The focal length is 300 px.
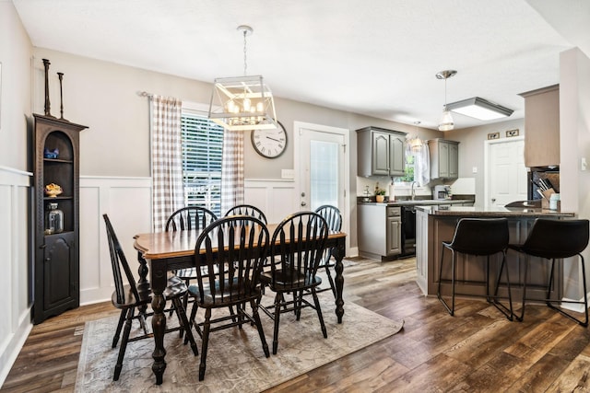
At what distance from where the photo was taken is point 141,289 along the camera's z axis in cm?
208

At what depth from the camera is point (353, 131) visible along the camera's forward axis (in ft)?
17.0

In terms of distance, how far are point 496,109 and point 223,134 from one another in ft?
13.6

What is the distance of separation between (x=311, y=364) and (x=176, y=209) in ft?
7.42

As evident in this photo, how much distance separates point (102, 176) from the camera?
10.1ft

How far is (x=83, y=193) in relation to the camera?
9.75ft

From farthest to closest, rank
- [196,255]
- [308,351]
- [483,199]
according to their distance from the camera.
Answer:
[483,199], [308,351], [196,255]

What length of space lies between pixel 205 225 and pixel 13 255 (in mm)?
1415

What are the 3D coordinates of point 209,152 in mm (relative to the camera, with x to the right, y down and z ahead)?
(-1042, -541, 3715)

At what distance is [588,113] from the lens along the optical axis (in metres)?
2.93

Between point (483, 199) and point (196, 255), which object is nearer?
point (196, 255)

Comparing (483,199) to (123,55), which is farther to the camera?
(483,199)

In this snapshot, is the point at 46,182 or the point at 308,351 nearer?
the point at 308,351

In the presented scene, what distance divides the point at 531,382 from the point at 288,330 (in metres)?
1.55

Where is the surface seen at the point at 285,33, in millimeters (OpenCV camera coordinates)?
(-83, -1398, 2604)

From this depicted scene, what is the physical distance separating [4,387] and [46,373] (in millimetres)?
187

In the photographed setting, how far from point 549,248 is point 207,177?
136 inches

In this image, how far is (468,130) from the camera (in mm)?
6324

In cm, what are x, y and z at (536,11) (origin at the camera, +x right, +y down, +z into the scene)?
(180, -139, 227)

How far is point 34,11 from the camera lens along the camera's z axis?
2299mm

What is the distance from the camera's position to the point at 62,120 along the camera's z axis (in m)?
2.67

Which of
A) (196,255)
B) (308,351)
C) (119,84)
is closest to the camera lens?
(196,255)

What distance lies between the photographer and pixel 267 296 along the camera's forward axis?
3174 millimetres
